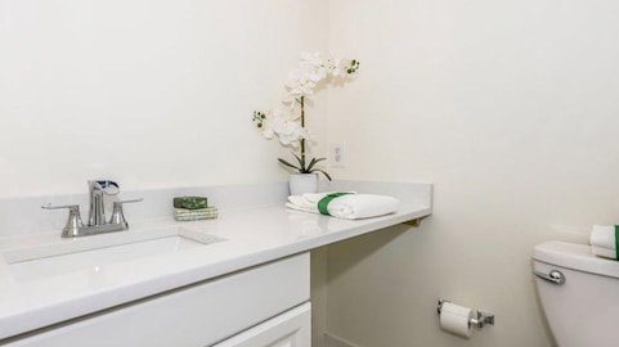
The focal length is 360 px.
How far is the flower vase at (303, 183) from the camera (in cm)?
149.2
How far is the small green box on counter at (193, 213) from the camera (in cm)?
113.7
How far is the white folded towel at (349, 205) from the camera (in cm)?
117.7
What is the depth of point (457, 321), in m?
1.305
